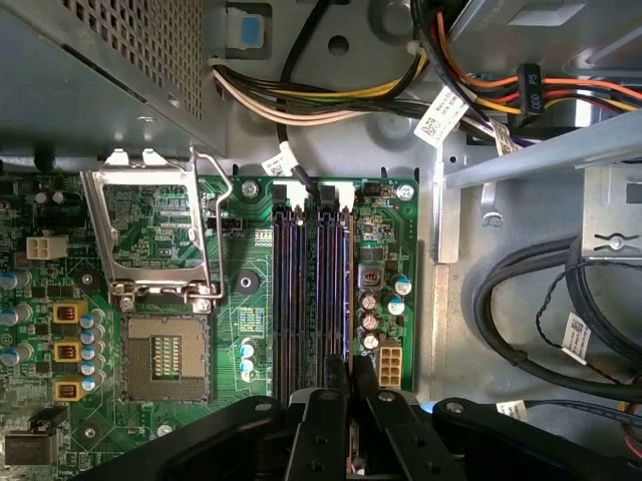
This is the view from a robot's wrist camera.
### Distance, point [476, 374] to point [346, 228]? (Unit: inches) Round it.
Roughly 4 in.

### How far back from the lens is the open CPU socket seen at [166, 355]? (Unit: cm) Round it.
Roughly 19 cm.

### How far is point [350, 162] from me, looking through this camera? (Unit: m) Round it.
Roughly 0.19 m.

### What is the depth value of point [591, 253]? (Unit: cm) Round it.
Roughly 14 cm.

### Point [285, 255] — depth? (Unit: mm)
Roughly 181 mm.

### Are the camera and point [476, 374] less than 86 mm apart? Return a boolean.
False

